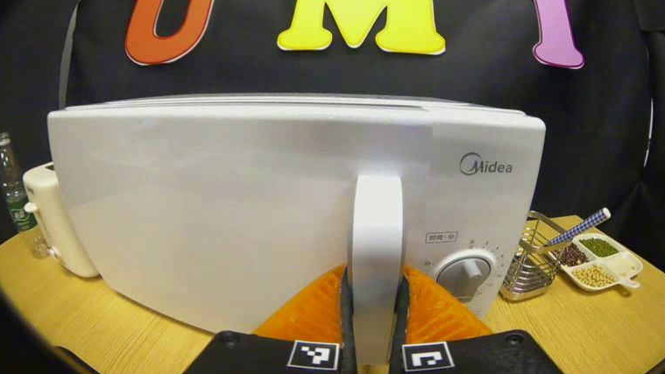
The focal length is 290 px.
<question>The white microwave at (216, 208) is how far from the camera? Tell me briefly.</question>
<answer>In camera coordinates, the white microwave at (216, 208) has a depth of 5.9 in.</answer>
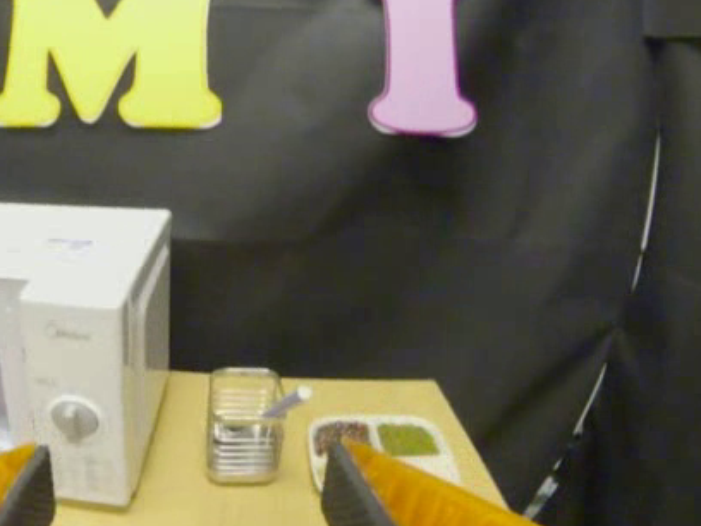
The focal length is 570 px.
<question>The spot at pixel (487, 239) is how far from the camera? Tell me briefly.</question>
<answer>In camera coordinates, the spot at pixel (487, 239) has a depth of 34.1 in.</answer>
